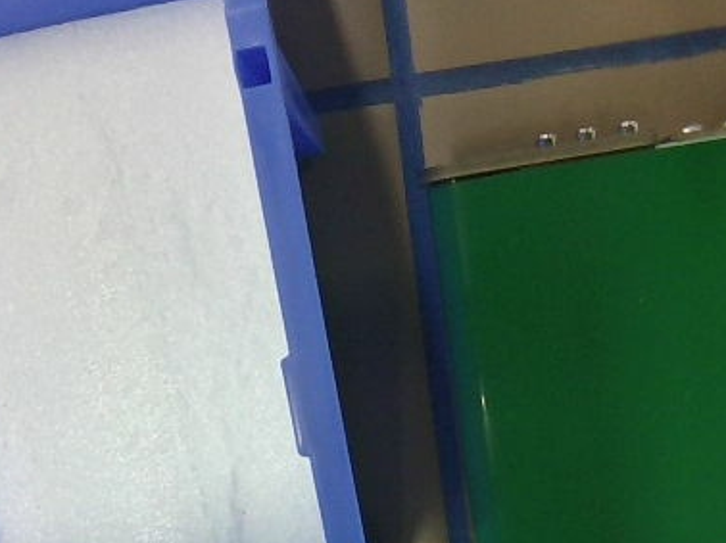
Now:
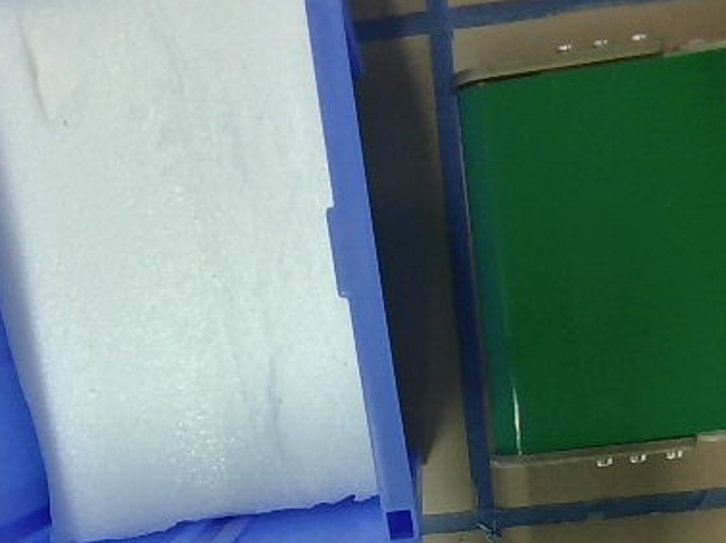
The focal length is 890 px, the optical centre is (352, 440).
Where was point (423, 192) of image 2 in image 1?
[393, 276]
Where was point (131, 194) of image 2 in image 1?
[71, 294]
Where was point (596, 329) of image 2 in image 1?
[586, 447]
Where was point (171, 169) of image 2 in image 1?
[114, 266]
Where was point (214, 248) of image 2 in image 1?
[164, 351]
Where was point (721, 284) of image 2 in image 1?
[722, 397]
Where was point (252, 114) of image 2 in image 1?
[201, 203]
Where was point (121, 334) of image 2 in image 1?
[67, 446]
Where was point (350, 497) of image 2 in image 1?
out of view
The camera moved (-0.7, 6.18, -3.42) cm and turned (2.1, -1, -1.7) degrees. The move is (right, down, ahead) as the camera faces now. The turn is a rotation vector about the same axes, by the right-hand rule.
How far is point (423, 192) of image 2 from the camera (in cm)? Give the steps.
Same point in image 1: (393, 276)
Lens distortion: small
Without the rotation = (393, 276) rotated by (-2.1, 1, 1.7) degrees = (413, 311)
Shift in y = 311 − 192 = 119 px
Pixels from centre = 311 − 440 = -129 px
Depth = (focal length × move down − pixels from centre × move ahead) ÷ shift = (890 × 6.18 − (-129) × (-3.42)) ÷ 119 = (5500.2 − 441.18) ÷ 119 = 5059.02 ÷ 119 = 42.5 cm
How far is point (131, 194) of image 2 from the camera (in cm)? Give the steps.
Same point in image 1: (71, 294)
Lens distortion: small
Without the rotation = (71, 294) rotated by (-2.1, 1, 1.7) degrees = (93, 320)
Shift in y = 320 − 194 = 126 px
Pixels from centre = 320 − 440 = -120 px
Depth = (focal length × move down − pixels from centre × move ahead) ÷ shift = (890 × 6.18 − (-120) × (-3.42)) ÷ 126 = (5500.2 − 410.4) ÷ 126 = 5089.8 ÷ 126 = 40.4 cm
